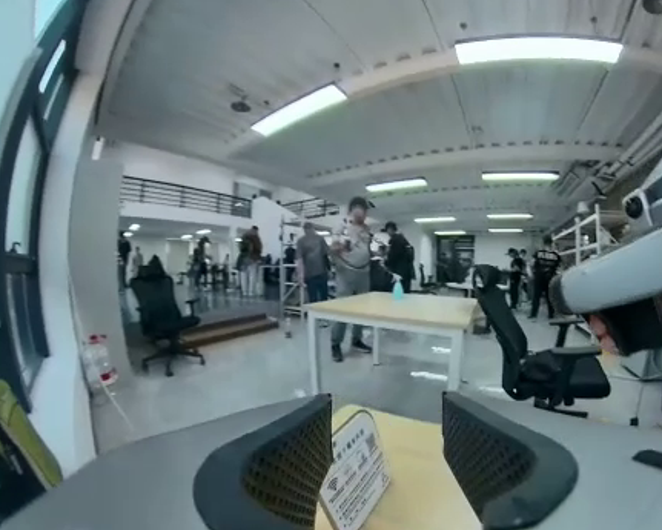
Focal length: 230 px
is the surface at x=329, y=347 nearer to camera compared to the surface at x=383, y=165
Answer yes or no.

yes

is the surface at x=582, y=352 nearer to camera compared to the surface at x=590, y=178
Answer yes or no.

yes

is the surface at x=432, y=146 nearer to camera compared to the surface at x=472, y=109
Answer yes or no.

no

